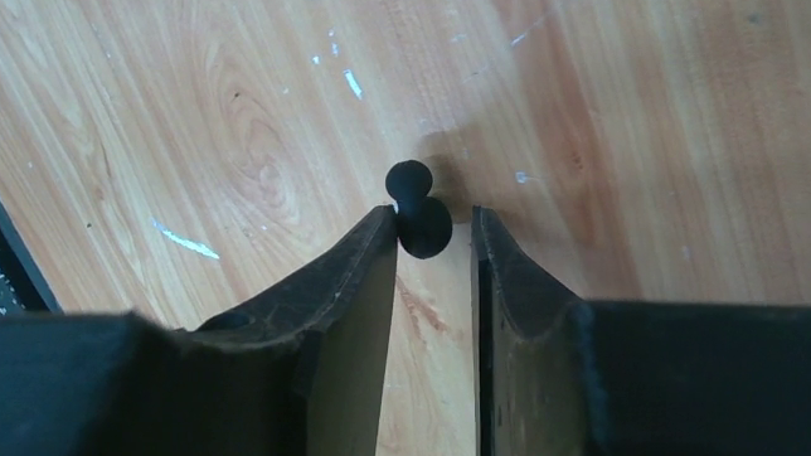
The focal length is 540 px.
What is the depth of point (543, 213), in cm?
14.5
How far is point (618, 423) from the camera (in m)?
0.030
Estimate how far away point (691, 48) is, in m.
0.118
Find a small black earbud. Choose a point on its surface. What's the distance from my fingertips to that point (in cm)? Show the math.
Where the fingertips would meet: pixel (427, 222), depth ≈ 14.9 cm
Small black earbud: pixel (422, 216), depth ≈ 14.8 cm
Forward = object depth - fingertip depth = 14.8 - 14.9 = -0.1 cm
Right of the fingertips ≈ -0.1 cm
Down from the fingertips ≈ -0.2 cm
Total distance = √(forward² + right² + down²) = √((-0.1)² + (-0.1)² + (-0.2)²) = 0.2 cm
